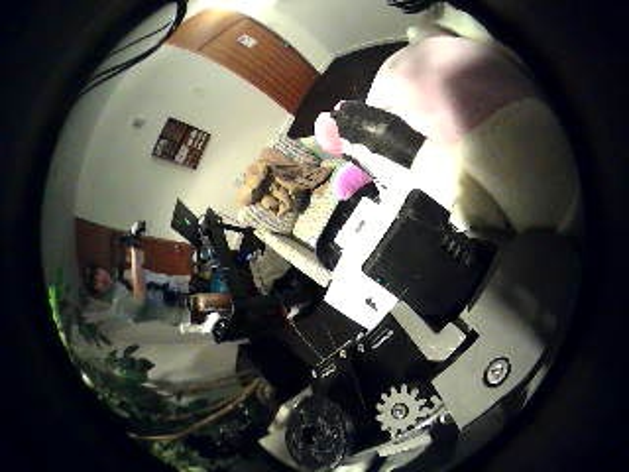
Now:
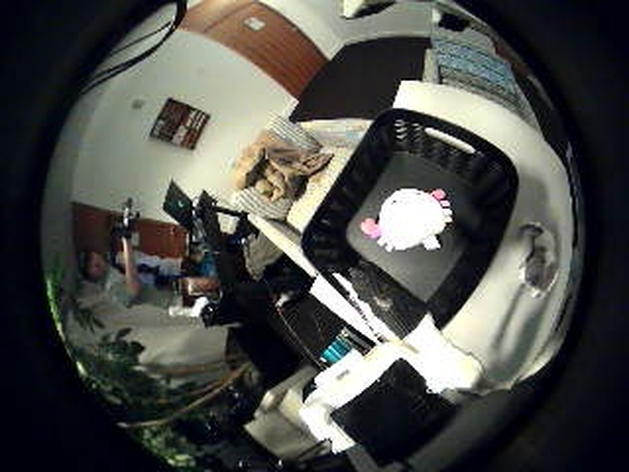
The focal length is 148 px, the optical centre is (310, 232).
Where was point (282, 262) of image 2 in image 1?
[290, 275]
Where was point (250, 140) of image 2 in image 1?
[254, 158]
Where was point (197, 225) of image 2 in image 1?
[204, 242]
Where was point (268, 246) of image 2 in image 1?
[275, 260]
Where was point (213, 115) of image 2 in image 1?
[213, 133]
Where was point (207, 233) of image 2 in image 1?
[215, 249]
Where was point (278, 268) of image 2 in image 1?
[286, 282]
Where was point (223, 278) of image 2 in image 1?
[235, 292]
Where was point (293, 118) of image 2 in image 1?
[292, 135]
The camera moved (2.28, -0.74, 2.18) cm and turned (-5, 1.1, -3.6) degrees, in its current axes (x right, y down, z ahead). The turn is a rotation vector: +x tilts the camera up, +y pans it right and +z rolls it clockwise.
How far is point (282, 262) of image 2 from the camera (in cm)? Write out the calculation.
Match in image 1: (290, 275)
Lens distortion: small
Corrected for the turn = (290, 275) rotated by (5, -1.1, 3.6) degrees = (285, 260)
Parallax in x = 285 − 282 = 3 px, too small to triangulate
Estimated depth ≈ 119.9 cm
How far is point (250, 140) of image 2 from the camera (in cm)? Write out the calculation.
Match in image 1: (254, 158)
Lens distortion: too large to triangulate
Estimated depth ≈ 192.6 cm
